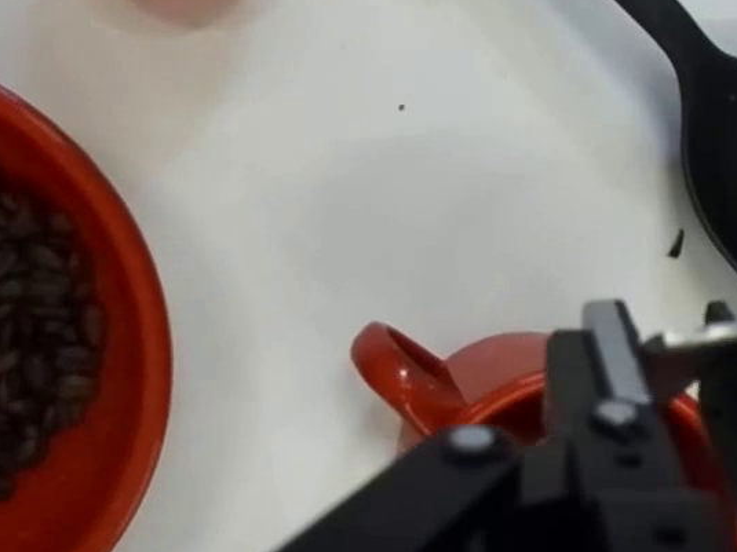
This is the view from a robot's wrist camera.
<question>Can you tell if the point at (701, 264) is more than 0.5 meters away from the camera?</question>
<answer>no</answer>
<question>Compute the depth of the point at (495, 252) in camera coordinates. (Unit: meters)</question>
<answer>0.317 meters.</answer>
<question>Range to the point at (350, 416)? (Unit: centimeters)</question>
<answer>32.4 centimeters from the camera.</answer>
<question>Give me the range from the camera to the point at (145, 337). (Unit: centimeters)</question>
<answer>About 26.5 centimeters from the camera.</answer>
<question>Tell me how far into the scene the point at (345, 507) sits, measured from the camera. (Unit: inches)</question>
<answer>About 4.3 inches.</answer>
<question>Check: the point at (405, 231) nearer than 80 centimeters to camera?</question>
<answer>yes</answer>
